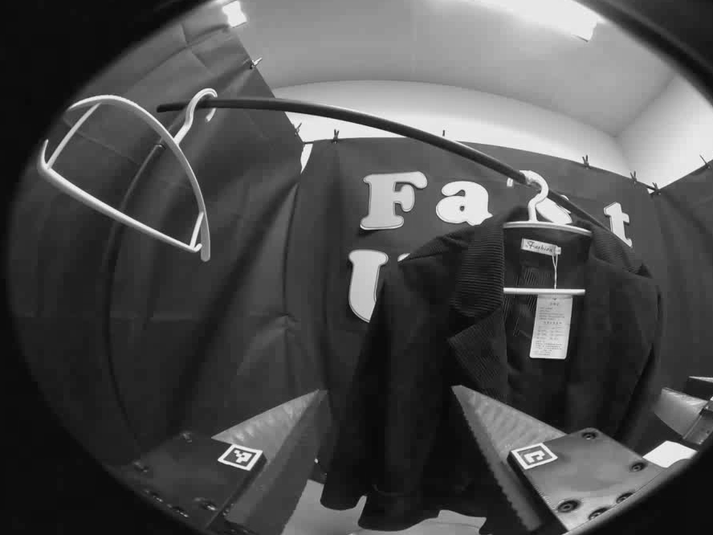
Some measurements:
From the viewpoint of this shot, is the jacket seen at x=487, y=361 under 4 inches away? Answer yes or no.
No
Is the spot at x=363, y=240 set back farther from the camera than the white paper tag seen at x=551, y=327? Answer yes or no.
Yes
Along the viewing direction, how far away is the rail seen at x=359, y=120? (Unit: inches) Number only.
9.5
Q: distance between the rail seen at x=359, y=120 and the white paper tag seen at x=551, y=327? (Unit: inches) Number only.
13.7
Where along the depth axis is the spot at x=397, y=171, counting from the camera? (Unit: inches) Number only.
41.1
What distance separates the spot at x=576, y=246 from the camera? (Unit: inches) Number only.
9.1
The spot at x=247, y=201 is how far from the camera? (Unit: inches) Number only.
33.8
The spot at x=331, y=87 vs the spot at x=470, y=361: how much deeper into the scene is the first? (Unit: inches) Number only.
61.3
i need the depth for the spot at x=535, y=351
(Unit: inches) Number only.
9.0
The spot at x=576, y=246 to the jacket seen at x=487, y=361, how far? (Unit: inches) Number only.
7.8
